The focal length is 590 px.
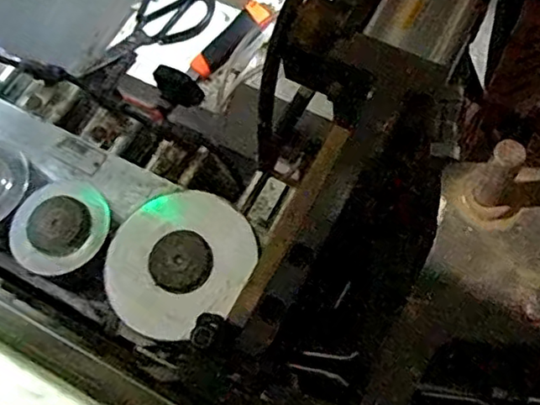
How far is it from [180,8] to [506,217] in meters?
0.60

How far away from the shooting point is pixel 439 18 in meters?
0.42

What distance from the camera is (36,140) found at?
516 mm

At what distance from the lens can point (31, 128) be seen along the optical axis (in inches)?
20.63

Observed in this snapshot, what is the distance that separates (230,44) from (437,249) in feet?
1.69

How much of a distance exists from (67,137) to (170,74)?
0.543ft

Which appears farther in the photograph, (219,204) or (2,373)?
(219,204)

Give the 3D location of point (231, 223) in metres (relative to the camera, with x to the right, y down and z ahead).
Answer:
(-0.024, 0.014, 0.381)

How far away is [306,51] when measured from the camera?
17.12 inches

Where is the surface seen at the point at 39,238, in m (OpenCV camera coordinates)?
(-0.151, 0.023, 0.402)

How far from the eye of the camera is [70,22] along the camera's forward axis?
735 mm

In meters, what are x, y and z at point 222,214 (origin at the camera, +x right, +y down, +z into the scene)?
(-0.030, 0.008, 0.383)

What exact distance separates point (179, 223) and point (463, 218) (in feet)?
0.58

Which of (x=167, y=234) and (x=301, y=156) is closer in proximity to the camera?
(x=167, y=234)

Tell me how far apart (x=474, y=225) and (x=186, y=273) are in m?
0.18

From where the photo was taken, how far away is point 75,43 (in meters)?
0.76

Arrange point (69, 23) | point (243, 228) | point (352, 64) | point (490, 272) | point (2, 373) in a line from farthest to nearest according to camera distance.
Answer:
point (69, 23)
point (352, 64)
point (243, 228)
point (490, 272)
point (2, 373)

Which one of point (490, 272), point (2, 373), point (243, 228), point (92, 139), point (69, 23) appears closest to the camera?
point (2, 373)

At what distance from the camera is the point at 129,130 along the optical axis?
1.718ft

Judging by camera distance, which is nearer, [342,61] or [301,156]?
[342,61]

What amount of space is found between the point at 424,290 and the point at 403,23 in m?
0.21

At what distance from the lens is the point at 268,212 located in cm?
47.9

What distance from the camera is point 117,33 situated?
795 millimetres
